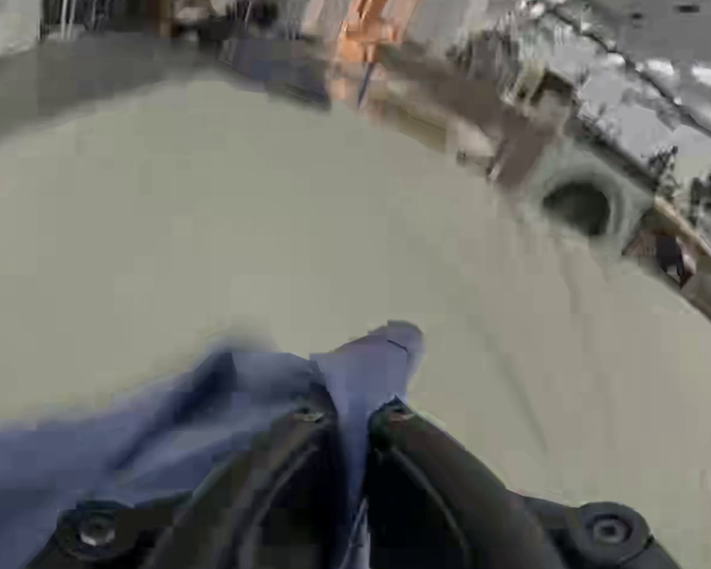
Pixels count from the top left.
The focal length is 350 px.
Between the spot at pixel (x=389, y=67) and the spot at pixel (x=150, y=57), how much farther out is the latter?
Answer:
32.2 inches.
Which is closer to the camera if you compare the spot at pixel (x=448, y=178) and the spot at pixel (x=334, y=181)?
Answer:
The spot at pixel (x=334, y=181).
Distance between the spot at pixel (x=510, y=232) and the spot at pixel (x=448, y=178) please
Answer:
8.5 inches.
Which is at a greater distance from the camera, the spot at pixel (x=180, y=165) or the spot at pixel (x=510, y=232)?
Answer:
The spot at pixel (x=510, y=232).
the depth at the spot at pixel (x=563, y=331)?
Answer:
22.4 inches.
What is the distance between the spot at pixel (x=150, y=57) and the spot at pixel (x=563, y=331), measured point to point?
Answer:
130.4 inches.
